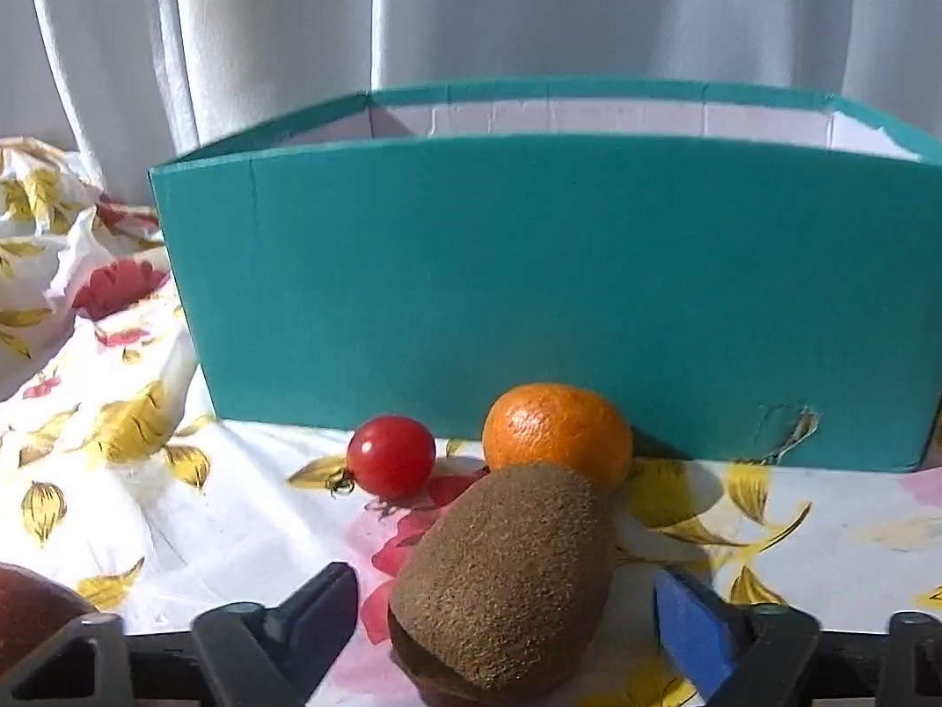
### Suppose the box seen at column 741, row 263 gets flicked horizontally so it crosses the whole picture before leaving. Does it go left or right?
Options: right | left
left

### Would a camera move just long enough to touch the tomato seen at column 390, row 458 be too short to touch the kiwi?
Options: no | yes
no

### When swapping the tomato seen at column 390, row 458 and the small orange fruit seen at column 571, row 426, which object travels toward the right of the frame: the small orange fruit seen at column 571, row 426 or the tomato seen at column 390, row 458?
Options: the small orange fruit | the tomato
the tomato

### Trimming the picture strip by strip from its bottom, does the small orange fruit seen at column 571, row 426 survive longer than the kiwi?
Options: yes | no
yes

